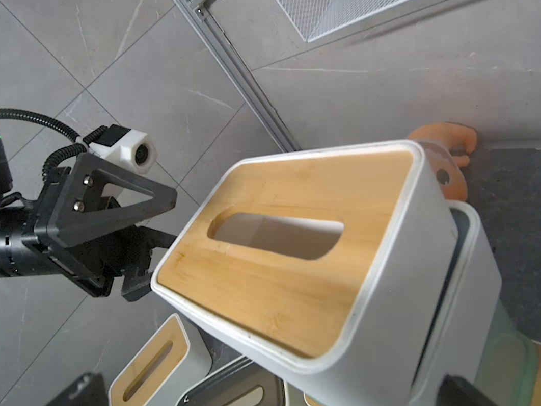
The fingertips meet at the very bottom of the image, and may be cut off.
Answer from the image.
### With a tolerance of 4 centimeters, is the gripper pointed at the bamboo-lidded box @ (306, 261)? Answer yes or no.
yes

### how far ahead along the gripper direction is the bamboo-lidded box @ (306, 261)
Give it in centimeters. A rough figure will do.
around 8 centimeters

